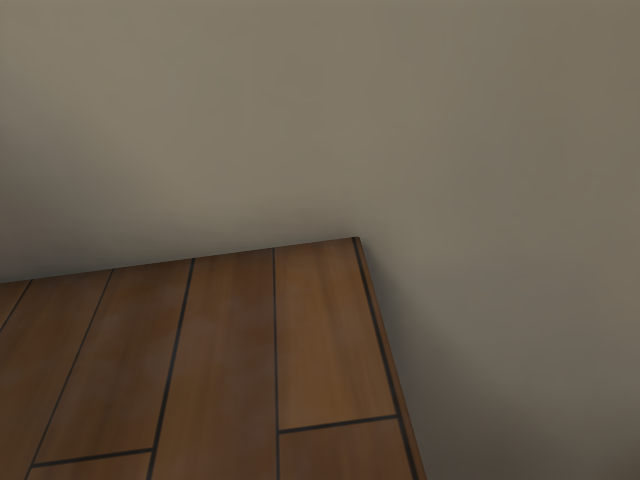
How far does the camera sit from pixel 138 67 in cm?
34.0

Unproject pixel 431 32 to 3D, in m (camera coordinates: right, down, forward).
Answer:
(0.069, -0.128, 0.343)

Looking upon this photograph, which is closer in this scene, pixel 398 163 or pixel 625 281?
pixel 398 163

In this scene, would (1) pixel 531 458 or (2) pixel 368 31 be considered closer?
(2) pixel 368 31

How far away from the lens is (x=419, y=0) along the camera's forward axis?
33.3 centimetres

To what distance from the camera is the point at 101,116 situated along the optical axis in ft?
1.160

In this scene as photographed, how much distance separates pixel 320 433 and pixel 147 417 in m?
0.091

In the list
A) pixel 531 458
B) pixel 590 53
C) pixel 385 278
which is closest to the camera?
pixel 590 53

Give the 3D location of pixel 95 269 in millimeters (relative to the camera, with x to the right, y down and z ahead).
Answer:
(-167, 22, 412)

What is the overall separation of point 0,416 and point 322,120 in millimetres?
255

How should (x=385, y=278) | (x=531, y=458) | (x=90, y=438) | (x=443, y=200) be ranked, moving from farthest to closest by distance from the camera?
(x=531, y=458) → (x=385, y=278) → (x=443, y=200) → (x=90, y=438)

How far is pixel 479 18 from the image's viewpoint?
13.44 inches

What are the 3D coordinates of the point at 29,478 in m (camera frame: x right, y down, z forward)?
(-0.137, 0.113, 0.262)

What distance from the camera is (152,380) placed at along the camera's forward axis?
309 millimetres

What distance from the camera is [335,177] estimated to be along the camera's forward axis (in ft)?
1.277

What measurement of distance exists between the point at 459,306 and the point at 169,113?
10.71 inches

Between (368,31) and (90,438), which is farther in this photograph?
(368,31)

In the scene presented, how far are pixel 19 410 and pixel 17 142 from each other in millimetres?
168

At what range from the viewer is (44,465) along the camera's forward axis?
268mm

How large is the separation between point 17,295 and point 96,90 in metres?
0.161

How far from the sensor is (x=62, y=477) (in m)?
0.261

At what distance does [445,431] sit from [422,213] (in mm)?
247

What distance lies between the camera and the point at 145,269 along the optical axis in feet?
1.335
